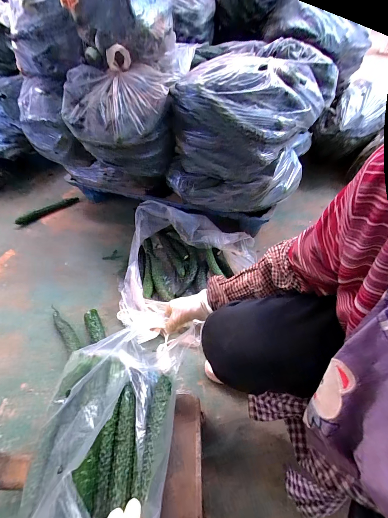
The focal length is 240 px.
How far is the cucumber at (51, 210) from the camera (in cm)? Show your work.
Edges: (15, 224), (78, 197)
True size ≈ 35.2 cm
Size in pixels = √((78 - 15)² + (224 - 197)²) = 69 px
Depth = focal length × true size / size in pixels = 240 × 35.2 / 69 = 122.4 cm
